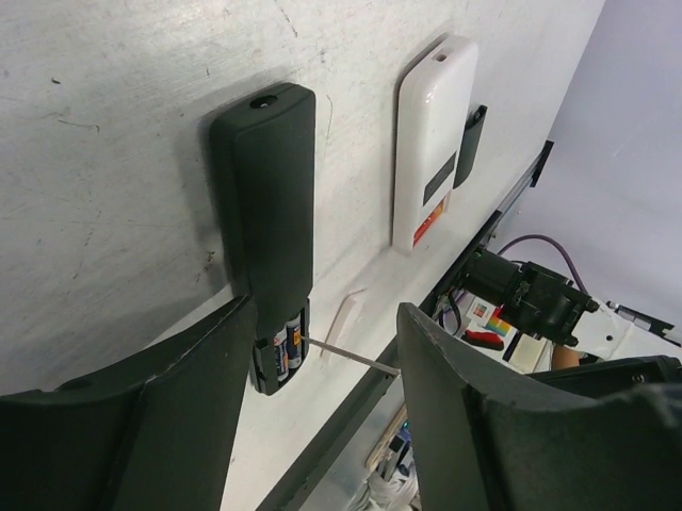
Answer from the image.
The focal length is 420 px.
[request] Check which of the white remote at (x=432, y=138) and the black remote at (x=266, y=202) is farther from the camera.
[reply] The white remote
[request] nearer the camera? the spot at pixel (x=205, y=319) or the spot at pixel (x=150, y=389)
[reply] The spot at pixel (x=150, y=389)
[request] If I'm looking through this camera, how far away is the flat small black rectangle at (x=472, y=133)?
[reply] ~0.300 metres
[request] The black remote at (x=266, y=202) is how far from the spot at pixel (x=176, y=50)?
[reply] ~0.049 metres
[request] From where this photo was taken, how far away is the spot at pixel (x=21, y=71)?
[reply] ~0.075 metres
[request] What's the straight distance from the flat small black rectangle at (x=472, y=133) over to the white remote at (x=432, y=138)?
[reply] ~0.110 metres
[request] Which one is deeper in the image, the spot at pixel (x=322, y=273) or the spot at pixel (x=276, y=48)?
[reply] The spot at pixel (x=322, y=273)
